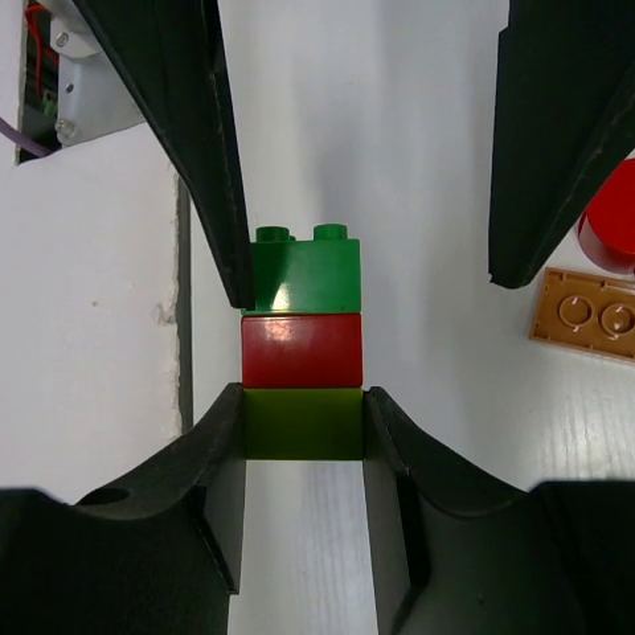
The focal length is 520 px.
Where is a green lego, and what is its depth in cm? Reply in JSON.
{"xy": [299, 423], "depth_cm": 13.6}
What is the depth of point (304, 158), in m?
0.281
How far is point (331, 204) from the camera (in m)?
0.271
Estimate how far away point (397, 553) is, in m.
0.086
